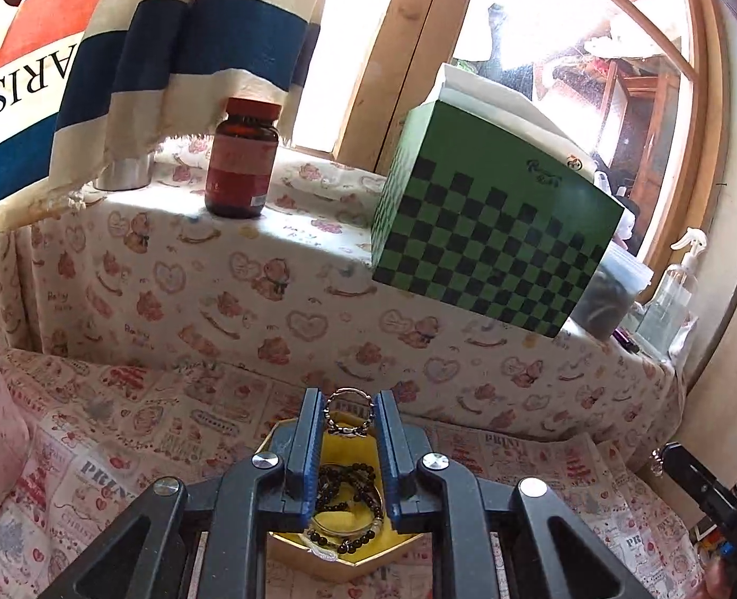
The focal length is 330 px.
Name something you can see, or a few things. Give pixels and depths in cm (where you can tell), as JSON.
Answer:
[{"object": "green checkered box", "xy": [496, 247], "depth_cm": 21.6}, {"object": "yellow-lined octagonal jewelry box", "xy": [347, 557], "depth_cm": 14.6}, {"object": "red-brown bottle", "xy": [241, 163], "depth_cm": 23.1}, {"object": "silver beaded ring bracelet", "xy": [347, 413]}, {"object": "striped curtain", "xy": [82, 67]}]

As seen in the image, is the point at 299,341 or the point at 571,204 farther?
the point at 299,341

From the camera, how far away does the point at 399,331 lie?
10.98 inches

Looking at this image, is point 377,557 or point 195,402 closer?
point 377,557

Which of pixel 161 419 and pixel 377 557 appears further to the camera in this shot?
pixel 161 419

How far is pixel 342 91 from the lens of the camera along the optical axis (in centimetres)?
34.5

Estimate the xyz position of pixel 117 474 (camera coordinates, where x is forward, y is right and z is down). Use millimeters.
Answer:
(155, -177, 123)

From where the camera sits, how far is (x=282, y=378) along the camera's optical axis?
30.3cm

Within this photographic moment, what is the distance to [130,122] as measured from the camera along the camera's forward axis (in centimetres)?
14.2

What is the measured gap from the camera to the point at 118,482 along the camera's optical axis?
0.149 metres

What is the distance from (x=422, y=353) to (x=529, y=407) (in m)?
0.160

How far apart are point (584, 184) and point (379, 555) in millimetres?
277

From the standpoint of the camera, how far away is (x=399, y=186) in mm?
222

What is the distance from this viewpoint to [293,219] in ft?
0.946

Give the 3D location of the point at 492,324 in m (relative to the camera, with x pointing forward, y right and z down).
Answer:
(0.276, 0.111, 0.021)

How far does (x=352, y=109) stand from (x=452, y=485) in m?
0.379

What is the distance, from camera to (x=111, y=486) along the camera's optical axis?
0.461ft
